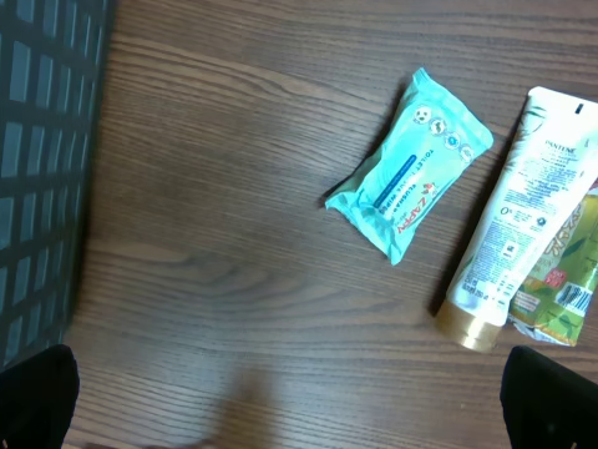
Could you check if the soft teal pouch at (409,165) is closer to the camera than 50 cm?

yes

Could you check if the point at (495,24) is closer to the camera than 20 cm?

no

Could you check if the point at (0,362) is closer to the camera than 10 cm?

no

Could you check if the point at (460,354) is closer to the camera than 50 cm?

yes

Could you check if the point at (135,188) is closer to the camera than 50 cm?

yes

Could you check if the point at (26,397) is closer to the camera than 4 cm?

no

